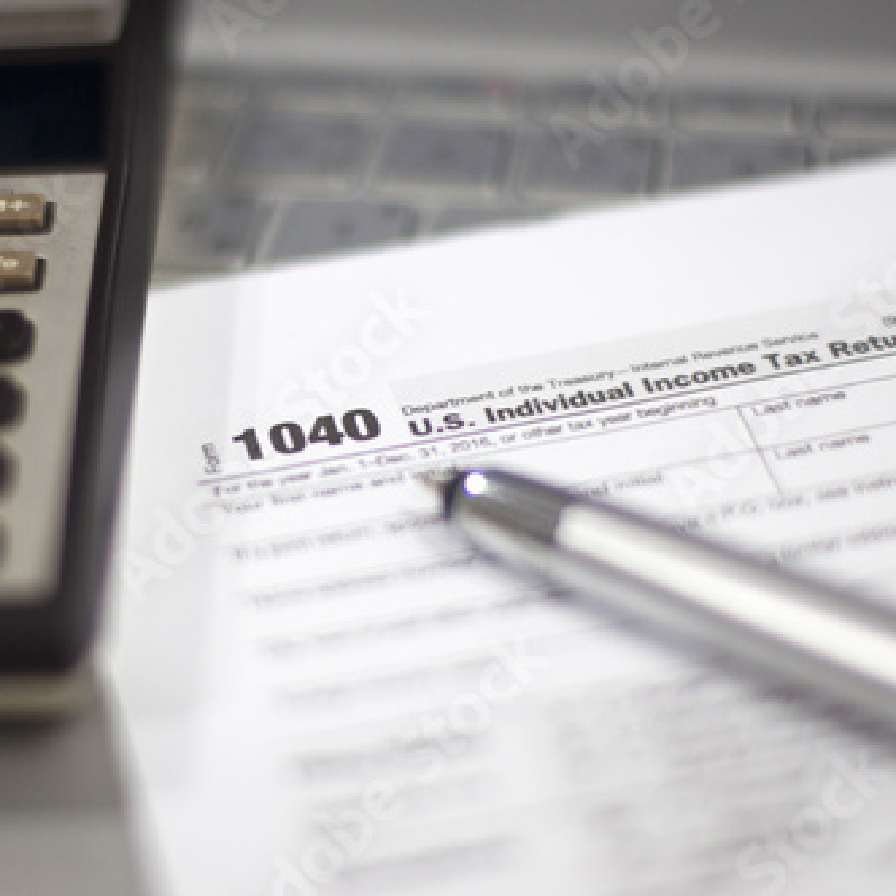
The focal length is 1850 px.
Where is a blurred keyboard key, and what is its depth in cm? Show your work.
Position in the image: (341, 228)
Edge pixels: (276, 236), (416, 217)
Span in the image = √((416 - 276)² + (236 - 217)²) = 141 px
Physical span ≈ 1.8 cm
Distance from the camera = focal length × physical span / span in the image = 1850 × 1.8 / 141 = 23.6 cm
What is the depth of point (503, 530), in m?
0.179
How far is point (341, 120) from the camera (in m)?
0.247
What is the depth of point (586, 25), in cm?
25.1
